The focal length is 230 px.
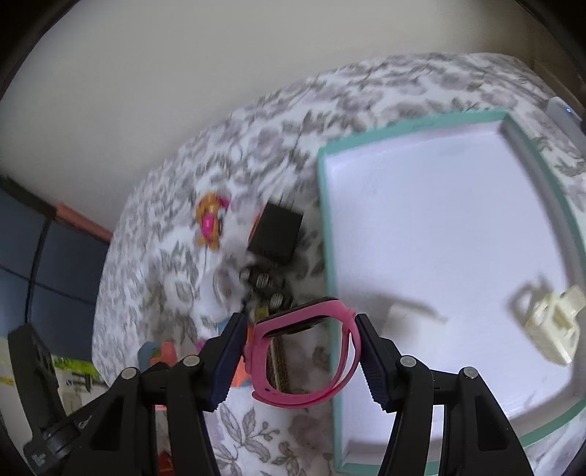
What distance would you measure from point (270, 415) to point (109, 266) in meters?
0.718

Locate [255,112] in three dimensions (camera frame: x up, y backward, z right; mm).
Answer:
(289, -375, -83)

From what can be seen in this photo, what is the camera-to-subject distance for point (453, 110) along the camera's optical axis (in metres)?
0.181

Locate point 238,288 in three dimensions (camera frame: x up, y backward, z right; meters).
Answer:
(-0.033, -0.240, -0.064)

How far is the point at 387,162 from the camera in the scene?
202 mm

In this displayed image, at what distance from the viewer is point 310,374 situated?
0.174 m

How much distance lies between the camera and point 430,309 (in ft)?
0.473

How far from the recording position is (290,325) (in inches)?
3.74

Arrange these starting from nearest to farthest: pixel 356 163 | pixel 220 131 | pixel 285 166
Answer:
1. pixel 356 163
2. pixel 285 166
3. pixel 220 131

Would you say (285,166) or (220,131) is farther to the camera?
(220,131)

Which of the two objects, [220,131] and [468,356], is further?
[220,131]

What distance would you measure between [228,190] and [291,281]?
18.5 cm

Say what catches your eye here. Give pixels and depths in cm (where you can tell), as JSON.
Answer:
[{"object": "cream clip", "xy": [549, 326]}, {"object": "white plug", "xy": [403, 315], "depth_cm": 13.1}, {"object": "black charger", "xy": [277, 234], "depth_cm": 20.0}, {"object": "pink watch band", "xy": [304, 352]}, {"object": "teal tray", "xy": [328, 256], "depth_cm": 17.1}, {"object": "black toy car", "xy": [264, 282], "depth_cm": 19.2}]

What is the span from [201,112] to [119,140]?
1.140 ft

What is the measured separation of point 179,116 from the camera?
44.4cm

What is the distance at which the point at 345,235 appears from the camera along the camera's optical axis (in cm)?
19.9

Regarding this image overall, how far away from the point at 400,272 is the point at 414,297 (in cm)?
2.3

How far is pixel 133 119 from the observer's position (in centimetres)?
43.0
